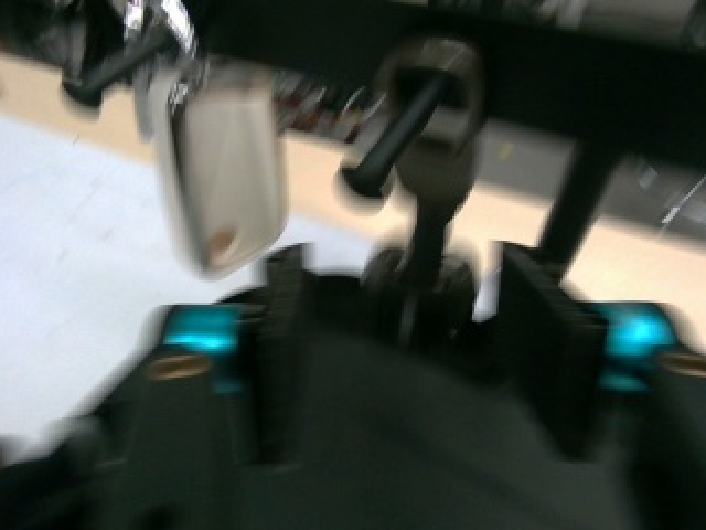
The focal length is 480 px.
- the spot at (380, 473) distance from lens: 22.4 cm.
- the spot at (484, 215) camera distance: 33.4 cm.
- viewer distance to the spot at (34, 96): 45.4 cm.
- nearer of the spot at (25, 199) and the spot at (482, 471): The spot at (482, 471).
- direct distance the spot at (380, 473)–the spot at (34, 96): 46.9 cm.
